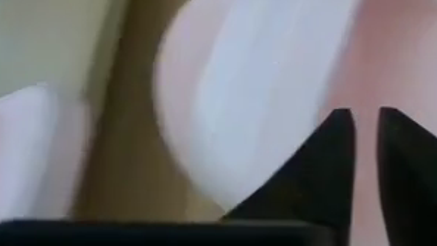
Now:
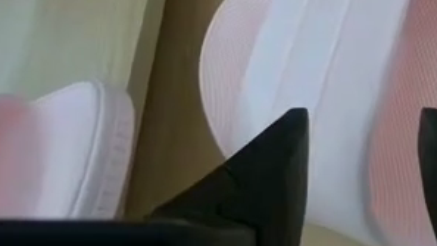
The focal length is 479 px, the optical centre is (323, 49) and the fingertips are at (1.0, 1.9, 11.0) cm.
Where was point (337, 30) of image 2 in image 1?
[288, 39]
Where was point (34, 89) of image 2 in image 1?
out of view
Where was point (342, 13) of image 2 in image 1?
[293, 24]
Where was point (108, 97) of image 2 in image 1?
[59, 103]
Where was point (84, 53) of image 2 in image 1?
[40, 57]
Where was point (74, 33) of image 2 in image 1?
[30, 36]
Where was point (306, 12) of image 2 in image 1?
[259, 21]
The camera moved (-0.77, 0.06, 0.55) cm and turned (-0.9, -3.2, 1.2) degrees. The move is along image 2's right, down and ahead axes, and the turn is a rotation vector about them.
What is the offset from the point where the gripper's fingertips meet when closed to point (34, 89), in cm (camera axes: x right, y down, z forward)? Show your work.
Same point in image 1: out of view, so can't triangulate
Estimated depth ≈ 26.7 cm
Right of the camera ≈ -16.3 cm
Down from the camera ≈ 2.2 cm
Offset = (right, down, depth) - fingertips = (-16.3, 2.2, 26.7) - (1.0, 1.9, 11.0) = (-17.3, 0.3, 15.7) cm
Between the fingers? no
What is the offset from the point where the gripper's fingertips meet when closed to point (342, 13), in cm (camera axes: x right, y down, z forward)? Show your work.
Same point in image 1: (293, 24)
Lens distortion: small
Without the rotation = (293, 24) rotated by (0.9, 3.2, -1.2) degrees = (319, 17)
Shift in x = 319 - 342 = -23 px
Pixels from centre = 319 - 323 = -4 px
Depth = (focal length · move right - pixels from centre · move ahead) / shift = (479 · (-0.77) - (-4) · 0.55) / (-23) = (-368.83 - (-2.2)) / (-23) = -366.63 / (-23) = 15.9 cm
Right of the camera = (x - centre x) · depth / focal length = (342 - 323) · 15.9 / 479 = 0.6 cm
Down from the camera = (y - centre y) · depth / focal length = (13 - 49) · 15.9 / 479 = -1.2 cm
Offset = (right, down, depth) - fingertips = (0.6, -1.2, 15.9) - (1.0, 1.9, 11.0) = (-0.4, -3.1, 4.9) cm
Between the fingers? no
